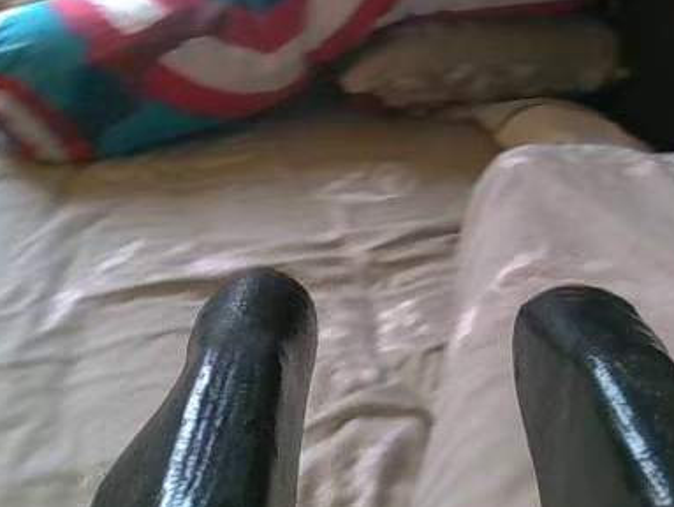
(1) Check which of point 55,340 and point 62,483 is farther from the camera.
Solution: point 55,340
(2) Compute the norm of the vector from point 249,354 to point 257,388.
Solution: 0.2 inches
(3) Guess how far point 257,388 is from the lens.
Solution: 2.8 inches
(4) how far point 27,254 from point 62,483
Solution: 12.5 inches
